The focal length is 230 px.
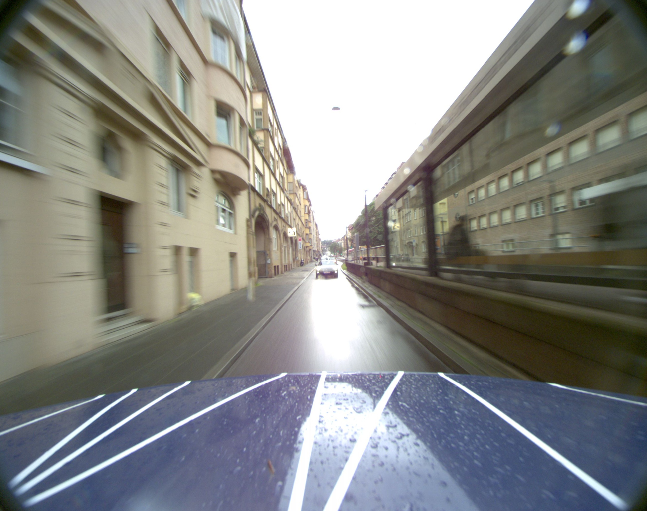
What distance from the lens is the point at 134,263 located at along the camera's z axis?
17.3 ft

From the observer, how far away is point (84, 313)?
3.81 metres

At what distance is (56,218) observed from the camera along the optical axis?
3512 mm

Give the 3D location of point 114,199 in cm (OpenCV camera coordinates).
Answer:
(-446, -124, 481)

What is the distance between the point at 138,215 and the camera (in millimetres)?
5337

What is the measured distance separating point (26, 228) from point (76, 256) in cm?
65

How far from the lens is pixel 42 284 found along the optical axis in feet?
10.9

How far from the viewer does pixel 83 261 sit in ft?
12.6

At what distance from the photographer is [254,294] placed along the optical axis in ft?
34.3

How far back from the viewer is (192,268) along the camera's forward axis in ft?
25.1

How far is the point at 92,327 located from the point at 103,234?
2052 mm

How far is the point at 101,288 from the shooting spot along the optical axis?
4746 millimetres

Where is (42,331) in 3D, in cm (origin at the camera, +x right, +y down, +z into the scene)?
(-405, 106, 326)

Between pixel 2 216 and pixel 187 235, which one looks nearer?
pixel 2 216

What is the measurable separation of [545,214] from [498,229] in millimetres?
5437

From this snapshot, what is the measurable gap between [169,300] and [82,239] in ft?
8.08

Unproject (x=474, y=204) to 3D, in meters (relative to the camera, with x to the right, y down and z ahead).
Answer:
(18.55, -6.67, 28.22)

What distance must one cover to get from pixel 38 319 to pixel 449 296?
6198 mm

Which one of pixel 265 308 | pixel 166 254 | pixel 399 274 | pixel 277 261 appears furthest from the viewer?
pixel 277 261

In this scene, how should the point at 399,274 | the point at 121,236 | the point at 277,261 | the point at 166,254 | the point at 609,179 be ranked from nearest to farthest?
1. the point at 609,179
2. the point at 121,236
3. the point at 166,254
4. the point at 399,274
5. the point at 277,261

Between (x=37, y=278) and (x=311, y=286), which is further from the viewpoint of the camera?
(x=311, y=286)

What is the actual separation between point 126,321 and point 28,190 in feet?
10.2

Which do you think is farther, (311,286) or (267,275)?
(267,275)
